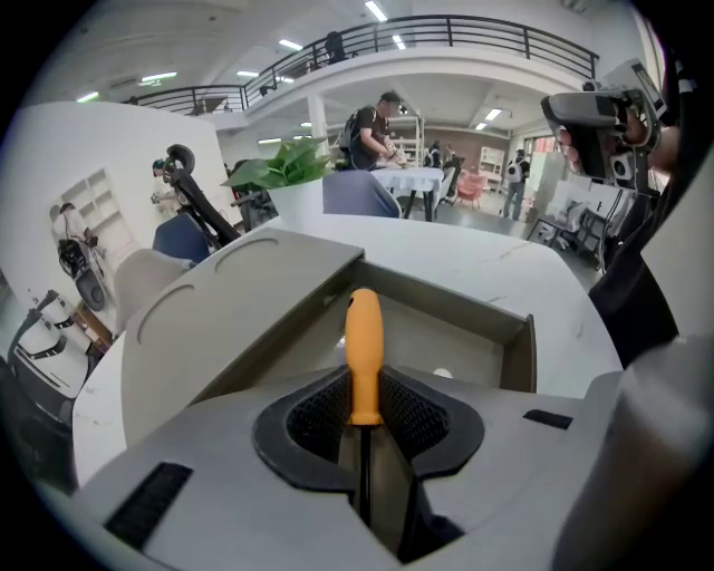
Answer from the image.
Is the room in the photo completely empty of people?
No, several people can be seen in the room.

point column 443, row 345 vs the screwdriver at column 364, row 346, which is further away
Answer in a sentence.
In terms of distance to the camera, between point column 443, row 345 and the screwdriver at column 364, row 346 the larger belongs to point column 443, row 345.

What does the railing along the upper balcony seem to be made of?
The railing seems to be made of dark metal.

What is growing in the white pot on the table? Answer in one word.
Plant

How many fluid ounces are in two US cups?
16 fluid ounces

